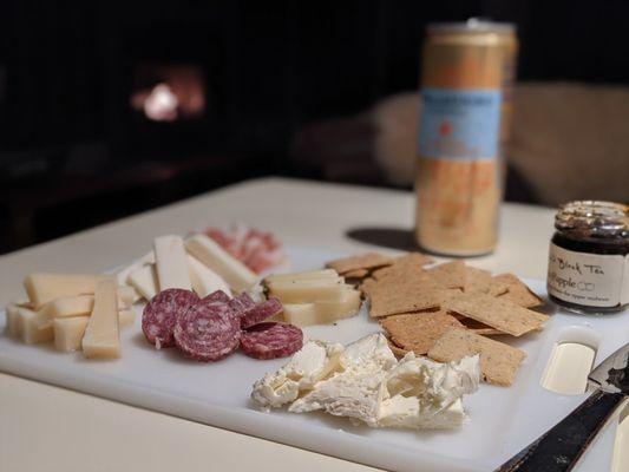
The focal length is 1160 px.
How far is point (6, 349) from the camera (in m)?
0.589
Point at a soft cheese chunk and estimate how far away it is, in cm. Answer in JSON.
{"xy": [374, 386], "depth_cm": 52.5}
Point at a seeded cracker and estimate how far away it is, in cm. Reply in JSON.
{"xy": [497, 313], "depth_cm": 61.1}
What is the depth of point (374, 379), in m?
0.528
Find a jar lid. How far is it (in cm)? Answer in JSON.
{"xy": [594, 217], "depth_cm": 63.4}
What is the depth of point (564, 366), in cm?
59.7
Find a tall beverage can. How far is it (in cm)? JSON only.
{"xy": [463, 136], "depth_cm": 74.5}
